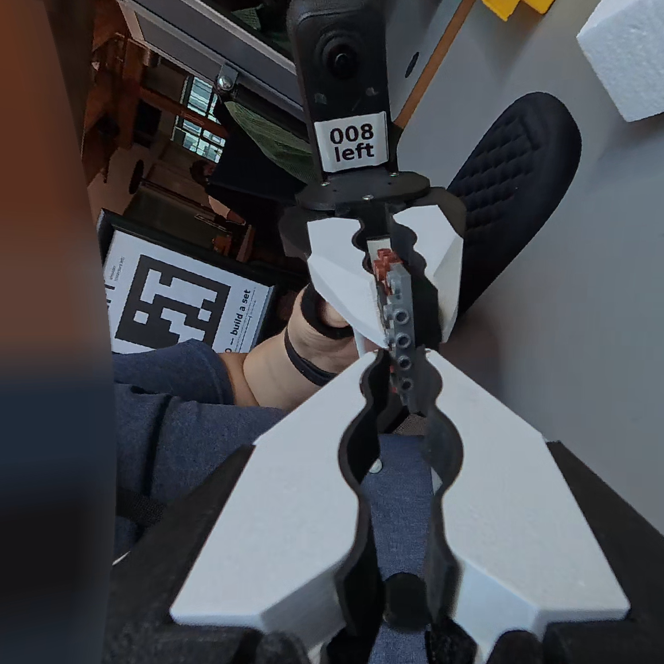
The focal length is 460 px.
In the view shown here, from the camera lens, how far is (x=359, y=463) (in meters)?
0.103

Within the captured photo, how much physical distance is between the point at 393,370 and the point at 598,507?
0.283ft

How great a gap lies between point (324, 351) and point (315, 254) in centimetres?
13.7

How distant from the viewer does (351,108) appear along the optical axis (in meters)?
0.262

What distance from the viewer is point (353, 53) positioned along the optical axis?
0.794 ft

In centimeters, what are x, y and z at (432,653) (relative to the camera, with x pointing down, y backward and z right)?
(17.7, -22.8, 5.6)

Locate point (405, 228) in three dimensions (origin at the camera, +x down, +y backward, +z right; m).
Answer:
(-0.047, -0.219, 0.037)

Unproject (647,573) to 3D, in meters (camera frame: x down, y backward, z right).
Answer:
(0.036, -0.058, 0.047)

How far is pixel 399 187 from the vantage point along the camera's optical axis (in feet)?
0.845

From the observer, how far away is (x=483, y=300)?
0.321 meters

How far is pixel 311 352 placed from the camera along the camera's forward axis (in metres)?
0.343

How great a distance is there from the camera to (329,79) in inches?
9.84

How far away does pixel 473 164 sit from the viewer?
370 mm

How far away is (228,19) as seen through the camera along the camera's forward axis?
625mm
